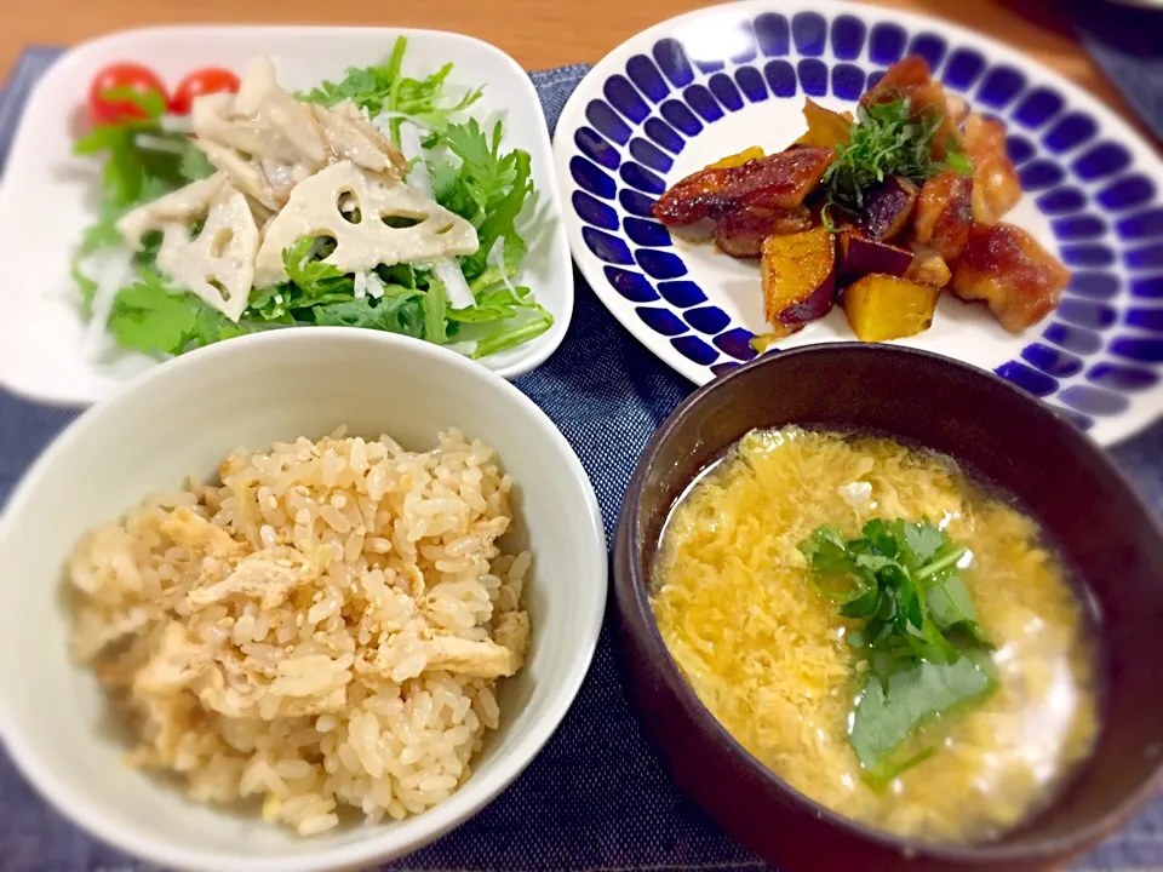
Estimate how far from the lens the cooked brown rice is. Measure in centimeters.

around 22.9 centimetres

Can you see whether the glazed chicken piece at pixel (745, 187) or the soup broth is farther from the camera?

the glazed chicken piece

Nearer to camera: the surface at (579, 396), or the surface at (1052, 32)?

the surface at (579, 396)

